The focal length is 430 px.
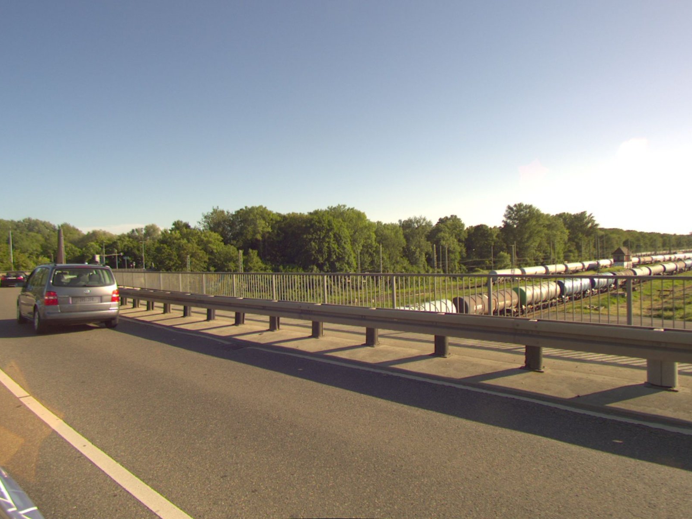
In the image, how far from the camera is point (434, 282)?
9.46 meters

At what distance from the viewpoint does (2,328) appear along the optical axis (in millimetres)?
10951

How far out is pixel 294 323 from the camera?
9.70m

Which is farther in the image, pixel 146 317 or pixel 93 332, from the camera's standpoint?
pixel 146 317

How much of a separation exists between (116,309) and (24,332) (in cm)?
270

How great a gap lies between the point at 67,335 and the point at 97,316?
1.29 meters

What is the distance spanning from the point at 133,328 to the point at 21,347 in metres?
2.40

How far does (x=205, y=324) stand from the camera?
1042cm

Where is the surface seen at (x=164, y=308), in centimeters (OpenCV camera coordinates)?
(-540, 139, 1266)

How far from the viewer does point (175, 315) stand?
12084 millimetres

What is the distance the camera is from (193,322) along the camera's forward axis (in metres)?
10.6

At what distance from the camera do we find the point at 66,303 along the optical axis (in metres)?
8.72

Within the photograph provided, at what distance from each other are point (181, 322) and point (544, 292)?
843 centimetres

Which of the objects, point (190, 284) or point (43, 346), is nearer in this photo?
point (43, 346)

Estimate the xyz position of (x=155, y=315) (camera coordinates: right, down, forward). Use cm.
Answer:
(-556, 159, 1238)

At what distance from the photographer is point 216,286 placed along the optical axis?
16057 mm

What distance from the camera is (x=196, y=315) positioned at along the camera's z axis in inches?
476

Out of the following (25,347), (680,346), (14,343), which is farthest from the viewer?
(14,343)

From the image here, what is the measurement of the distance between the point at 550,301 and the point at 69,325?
946 cm

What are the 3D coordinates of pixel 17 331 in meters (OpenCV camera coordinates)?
(-7.85, 1.68, 10.09)

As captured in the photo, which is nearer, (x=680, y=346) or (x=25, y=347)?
(x=680, y=346)

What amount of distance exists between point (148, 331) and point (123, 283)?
1309 mm

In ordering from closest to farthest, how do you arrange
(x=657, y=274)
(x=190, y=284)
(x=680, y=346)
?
1. (x=680, y=346)
2. (x=657, y=274)
3. (x=190, y=284)
